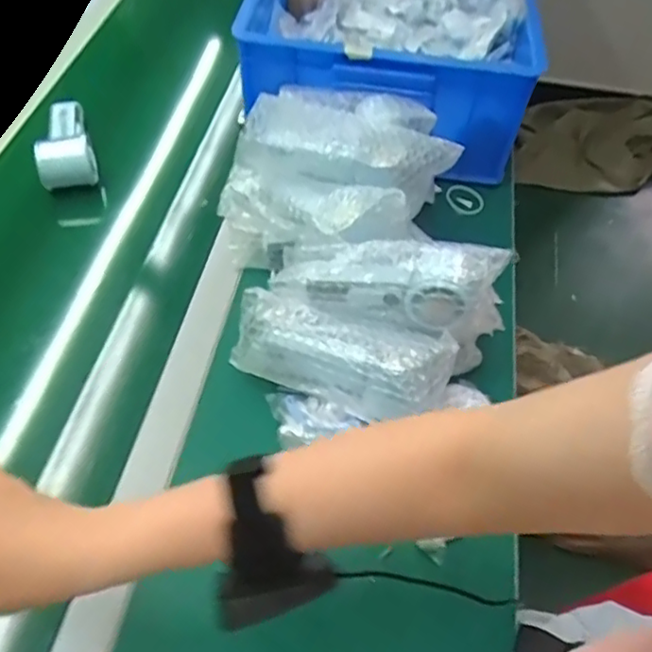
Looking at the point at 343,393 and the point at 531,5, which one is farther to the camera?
the point at 531,5

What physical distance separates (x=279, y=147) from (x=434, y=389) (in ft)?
0.933

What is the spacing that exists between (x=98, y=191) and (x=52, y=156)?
70 mm

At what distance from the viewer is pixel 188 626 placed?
48.2 cm

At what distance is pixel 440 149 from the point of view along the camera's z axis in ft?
2.148

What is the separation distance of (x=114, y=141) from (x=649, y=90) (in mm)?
1825

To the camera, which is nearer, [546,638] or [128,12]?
[546,638]

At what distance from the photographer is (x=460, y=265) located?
54.4 centimetres

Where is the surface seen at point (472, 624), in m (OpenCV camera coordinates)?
(0.104, 0.211, 0.458)

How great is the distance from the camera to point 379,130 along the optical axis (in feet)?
2.150

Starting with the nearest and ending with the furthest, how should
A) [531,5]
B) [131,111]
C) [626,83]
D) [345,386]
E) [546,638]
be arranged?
[546,638], [345,386], [531,5], [131,111], [626,83]

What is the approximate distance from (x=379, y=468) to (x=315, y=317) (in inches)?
10.02

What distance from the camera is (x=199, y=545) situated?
34.3 centimetres

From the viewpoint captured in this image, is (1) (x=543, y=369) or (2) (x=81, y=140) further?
(1) (x=543, y=369)

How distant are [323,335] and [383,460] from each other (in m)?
0.239

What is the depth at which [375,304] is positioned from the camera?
58.1 cm

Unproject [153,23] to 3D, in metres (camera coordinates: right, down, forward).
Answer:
(-0.349, -0.612, 1.312)

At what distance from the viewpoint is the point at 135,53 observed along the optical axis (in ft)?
4.465

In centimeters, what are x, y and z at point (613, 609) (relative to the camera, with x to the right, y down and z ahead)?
(20.0, 19.7, 45.0)

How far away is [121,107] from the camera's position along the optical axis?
4.658 ft

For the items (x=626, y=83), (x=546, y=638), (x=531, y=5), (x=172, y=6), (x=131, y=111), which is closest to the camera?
(x=546, y=638)

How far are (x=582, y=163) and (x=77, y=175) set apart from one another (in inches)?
68.70

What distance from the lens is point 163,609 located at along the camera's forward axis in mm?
485
